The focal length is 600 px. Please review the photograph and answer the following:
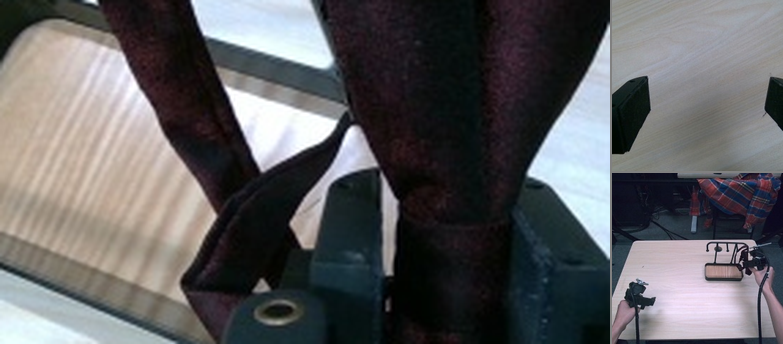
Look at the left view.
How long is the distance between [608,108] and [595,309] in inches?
6.24

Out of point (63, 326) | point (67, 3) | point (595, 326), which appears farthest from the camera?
point (67, 3)

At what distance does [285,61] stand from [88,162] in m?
0.08

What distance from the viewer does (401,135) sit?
8.7 cm

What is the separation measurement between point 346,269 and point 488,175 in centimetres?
2.8

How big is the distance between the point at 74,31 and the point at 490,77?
213 millimetres

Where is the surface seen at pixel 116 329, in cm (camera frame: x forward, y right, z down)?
(21.8, -6.6, 5.6)

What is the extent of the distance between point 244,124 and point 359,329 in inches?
6.16

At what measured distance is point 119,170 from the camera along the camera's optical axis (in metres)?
0.23

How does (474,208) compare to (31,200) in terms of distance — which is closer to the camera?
(474,208)

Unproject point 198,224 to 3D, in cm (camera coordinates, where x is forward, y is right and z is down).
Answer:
(21.7, -3.7, 1.9)

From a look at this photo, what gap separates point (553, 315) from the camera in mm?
72

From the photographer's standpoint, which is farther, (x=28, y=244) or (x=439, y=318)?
(x=28, y=244)

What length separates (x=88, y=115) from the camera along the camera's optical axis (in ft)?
0.79

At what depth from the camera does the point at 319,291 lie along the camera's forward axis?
7.8 cm

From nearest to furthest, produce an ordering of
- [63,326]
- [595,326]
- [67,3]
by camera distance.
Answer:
[595,326]
[63,326]
[67,3]

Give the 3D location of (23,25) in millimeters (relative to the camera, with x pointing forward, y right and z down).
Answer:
(258, -113, -59)

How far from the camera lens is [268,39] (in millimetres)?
247

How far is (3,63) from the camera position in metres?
0.26

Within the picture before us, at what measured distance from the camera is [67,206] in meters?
0.23

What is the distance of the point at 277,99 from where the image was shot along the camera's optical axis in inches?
8.91

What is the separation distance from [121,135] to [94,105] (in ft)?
0.06

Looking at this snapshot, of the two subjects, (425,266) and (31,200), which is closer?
(425,266)
